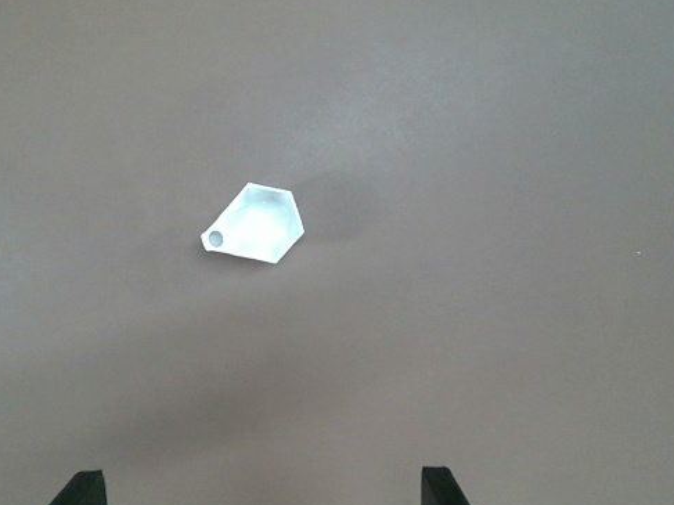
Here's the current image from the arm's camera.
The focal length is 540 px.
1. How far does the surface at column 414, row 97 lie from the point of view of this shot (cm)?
65.1 cm, roughly.
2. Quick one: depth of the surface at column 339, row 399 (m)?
Maybe 0.682 m.
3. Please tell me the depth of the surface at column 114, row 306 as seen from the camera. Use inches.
The depth is 25.8 in.
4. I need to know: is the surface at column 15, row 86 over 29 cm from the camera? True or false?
true
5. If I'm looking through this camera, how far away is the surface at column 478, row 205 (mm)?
The surface at column 478, row 205 sits about 667 mm away.
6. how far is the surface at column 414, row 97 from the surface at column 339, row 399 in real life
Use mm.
~383 mm
